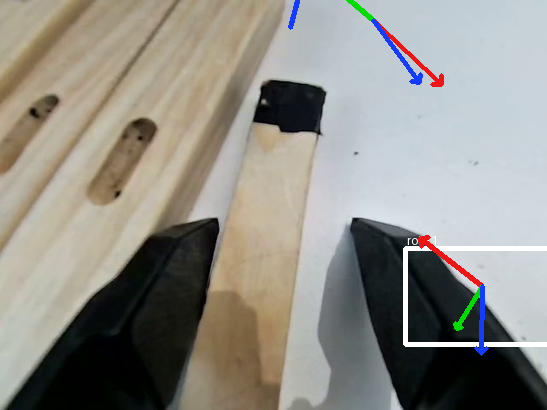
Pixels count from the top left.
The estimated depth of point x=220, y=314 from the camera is 78 millimeters.
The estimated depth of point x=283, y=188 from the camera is 92 millimeters.
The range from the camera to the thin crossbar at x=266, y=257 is 84 millimeters.
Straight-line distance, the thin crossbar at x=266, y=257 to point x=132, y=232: 46 millimeters.
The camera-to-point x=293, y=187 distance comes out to 92 millimeters.
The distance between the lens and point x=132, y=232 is 87 millimeters.
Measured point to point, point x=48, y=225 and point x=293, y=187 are 87 millimeters apart.
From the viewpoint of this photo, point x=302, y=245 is 98 millimeters away.
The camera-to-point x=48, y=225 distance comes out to 90 millimeters.
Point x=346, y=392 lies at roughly 79 millimeters from the camera.
